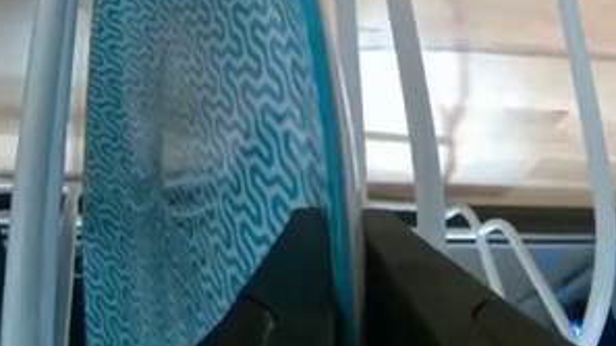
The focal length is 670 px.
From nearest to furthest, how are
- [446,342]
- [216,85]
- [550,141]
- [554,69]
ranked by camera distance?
[446,342]
[216,85]
[554,69]
[550,141]

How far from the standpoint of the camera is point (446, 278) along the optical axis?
0.081 m

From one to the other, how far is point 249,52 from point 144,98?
0.174 feet

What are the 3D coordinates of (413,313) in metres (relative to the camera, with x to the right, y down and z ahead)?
(0.011, 0.015, 0.072)

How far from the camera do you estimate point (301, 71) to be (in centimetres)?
10.6

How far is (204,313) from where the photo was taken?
0.492 feet

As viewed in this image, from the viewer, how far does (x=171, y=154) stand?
0.159 m

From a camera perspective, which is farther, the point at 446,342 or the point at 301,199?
the point at 301,199

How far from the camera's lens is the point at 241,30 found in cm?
12.7

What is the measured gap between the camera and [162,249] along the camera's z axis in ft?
0.548

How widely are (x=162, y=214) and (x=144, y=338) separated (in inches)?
1.36

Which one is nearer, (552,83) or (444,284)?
(444,284)

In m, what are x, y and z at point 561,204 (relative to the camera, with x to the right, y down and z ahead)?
(0.160, 0.019, 0.433)

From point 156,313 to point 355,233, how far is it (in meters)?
0.094

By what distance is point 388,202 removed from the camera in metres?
0.396

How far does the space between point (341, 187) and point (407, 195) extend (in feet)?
1.001

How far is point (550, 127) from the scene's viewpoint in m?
0.354

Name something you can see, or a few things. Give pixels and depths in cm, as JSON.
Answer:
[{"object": "teal patterned plate", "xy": [189, 90], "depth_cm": 14.9}]
